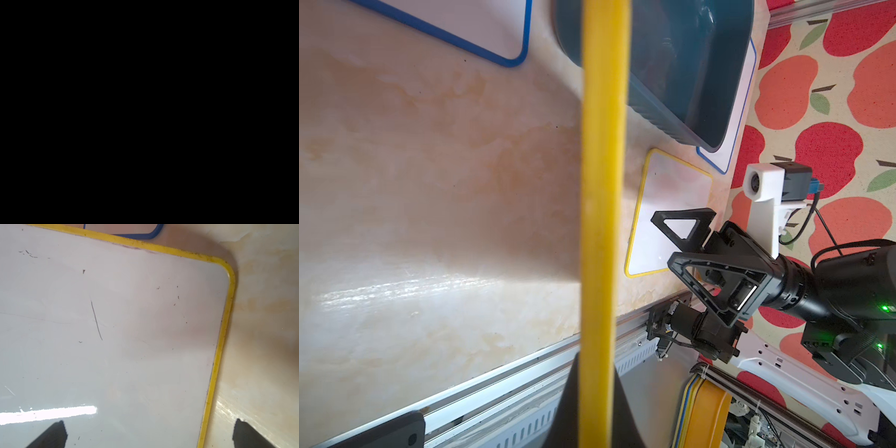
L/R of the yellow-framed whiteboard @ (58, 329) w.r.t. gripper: Left
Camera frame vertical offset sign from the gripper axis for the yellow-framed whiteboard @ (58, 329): Up
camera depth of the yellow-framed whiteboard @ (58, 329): 16.1cm
